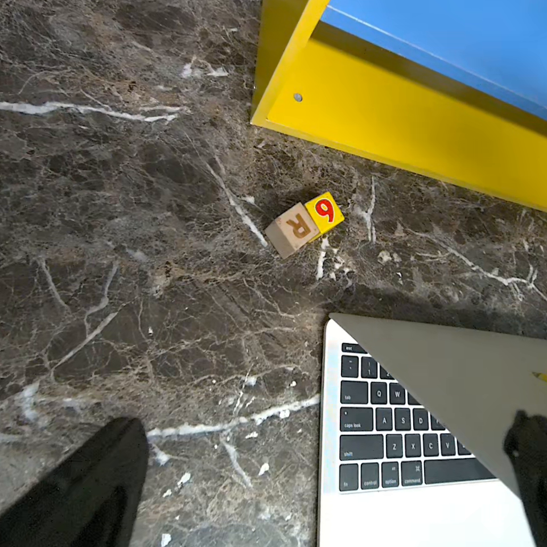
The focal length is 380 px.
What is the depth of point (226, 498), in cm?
25.8
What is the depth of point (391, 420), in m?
0.324
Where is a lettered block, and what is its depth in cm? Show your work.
Position in the image: (293, 230)
Endpoints: (272, 244), (311, 217)
Size in pixels = √((311 − 272)² + (244 − 217)²) = 47 px
Actual size ≈ 3.8 cm
Depth = focal length × actual size ÷ size in pixels = 380 × 3.8 ÷ 47 = 30.7 cm
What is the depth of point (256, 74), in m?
0.375
